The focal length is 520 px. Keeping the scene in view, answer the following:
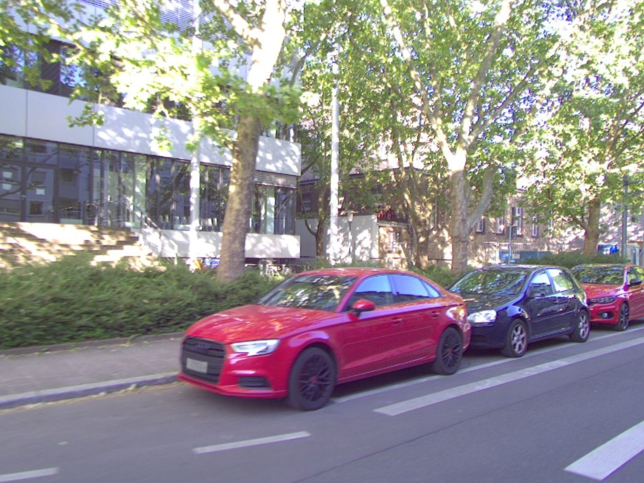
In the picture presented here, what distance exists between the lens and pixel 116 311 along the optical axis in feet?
27.1

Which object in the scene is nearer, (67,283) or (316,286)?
(316,286)

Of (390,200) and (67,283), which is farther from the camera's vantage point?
(390,200)

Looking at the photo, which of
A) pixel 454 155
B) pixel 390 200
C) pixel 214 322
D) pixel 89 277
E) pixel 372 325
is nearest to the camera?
pixel 214 322

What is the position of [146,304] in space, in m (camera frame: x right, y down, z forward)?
(-2.95, 1.02, 8.55)

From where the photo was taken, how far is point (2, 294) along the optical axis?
7.42m

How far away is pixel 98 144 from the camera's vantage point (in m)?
20.4

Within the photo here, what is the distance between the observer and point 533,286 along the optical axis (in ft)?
30.2

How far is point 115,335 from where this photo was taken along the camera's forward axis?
8.02m

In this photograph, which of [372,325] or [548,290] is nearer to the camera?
[372,325]

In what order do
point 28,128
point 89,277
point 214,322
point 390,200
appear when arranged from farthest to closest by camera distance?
point 390,200 > point 28,128 > point 89,277 > point 214,322

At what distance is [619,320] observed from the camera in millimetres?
12337

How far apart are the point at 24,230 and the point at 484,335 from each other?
505 inches

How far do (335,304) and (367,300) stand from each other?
363mm

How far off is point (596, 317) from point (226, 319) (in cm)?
961

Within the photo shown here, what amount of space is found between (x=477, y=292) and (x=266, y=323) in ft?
16.9

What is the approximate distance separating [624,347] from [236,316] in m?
7.41

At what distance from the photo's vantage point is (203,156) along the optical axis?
23836 mm

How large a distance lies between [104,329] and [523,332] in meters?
6.72

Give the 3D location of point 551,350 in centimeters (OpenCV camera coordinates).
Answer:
(381, 176, 909)

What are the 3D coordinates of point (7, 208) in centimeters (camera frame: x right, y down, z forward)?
(-1602, -163, 2540)

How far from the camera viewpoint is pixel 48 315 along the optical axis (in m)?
7.44

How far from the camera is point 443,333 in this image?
7.13 metres
